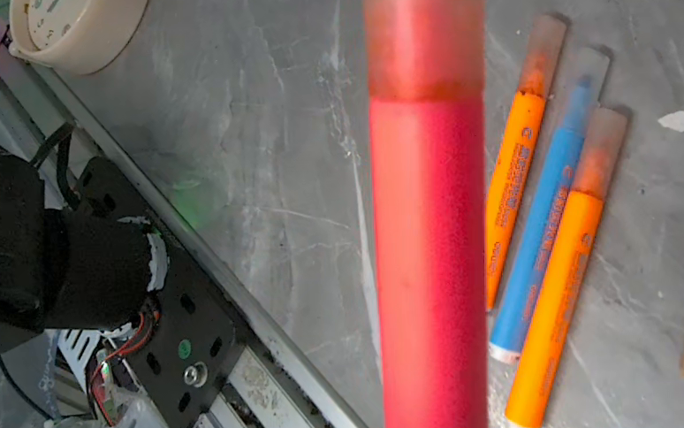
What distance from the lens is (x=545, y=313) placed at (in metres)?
0.240

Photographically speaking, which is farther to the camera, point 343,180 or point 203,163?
point 203,163

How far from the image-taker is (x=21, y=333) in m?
0.325

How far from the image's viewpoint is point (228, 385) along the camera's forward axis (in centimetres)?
35.3

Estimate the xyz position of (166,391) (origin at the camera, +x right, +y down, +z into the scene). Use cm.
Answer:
(-9.8, 9.4, 36.7)

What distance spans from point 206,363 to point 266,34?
19.0cm

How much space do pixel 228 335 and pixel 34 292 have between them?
0.096 m

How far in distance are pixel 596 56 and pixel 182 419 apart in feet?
0.936

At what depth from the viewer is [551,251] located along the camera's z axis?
246mm

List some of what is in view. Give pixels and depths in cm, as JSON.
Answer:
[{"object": "pink-red pen", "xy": [431, 262], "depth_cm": 7.2}]

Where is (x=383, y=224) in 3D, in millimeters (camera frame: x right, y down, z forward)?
(6, 1, 75)

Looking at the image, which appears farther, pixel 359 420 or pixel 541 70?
pixel 359 420

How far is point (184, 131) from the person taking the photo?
0.418m

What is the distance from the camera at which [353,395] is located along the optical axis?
11.98 inches

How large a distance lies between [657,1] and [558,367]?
15.5 cm

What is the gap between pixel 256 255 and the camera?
359 millimetres

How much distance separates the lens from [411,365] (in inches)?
3.02
